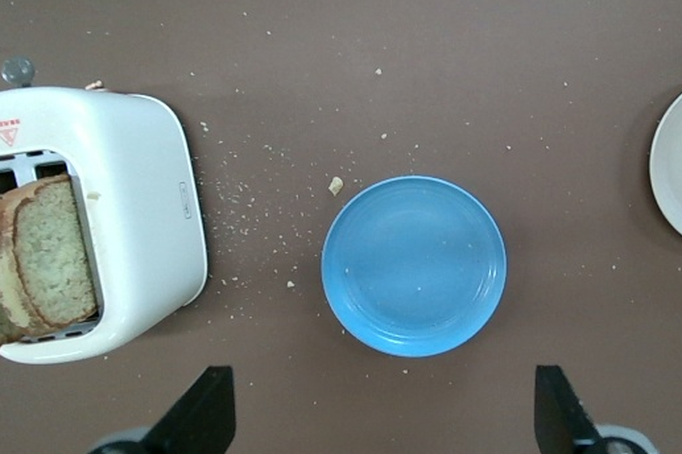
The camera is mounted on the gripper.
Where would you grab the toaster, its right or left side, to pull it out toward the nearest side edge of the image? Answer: Left
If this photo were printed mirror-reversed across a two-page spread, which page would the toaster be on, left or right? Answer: Right
